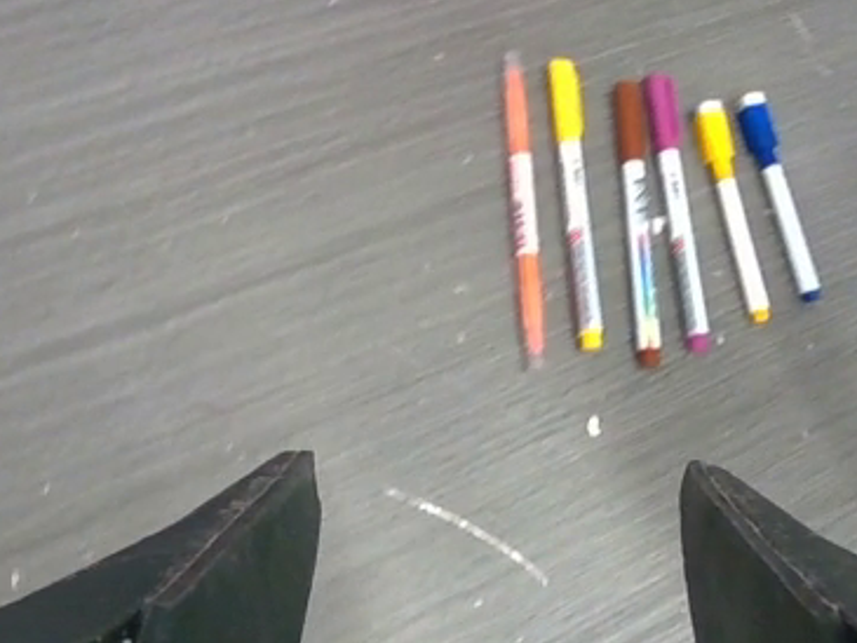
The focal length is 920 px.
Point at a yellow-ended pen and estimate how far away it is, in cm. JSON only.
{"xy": [714, 137], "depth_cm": 45.2}
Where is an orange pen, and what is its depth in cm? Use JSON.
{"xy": [517, 113], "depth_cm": 43.4}
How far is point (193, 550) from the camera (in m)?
0.101
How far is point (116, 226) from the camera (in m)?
0.374
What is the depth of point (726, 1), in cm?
48.6
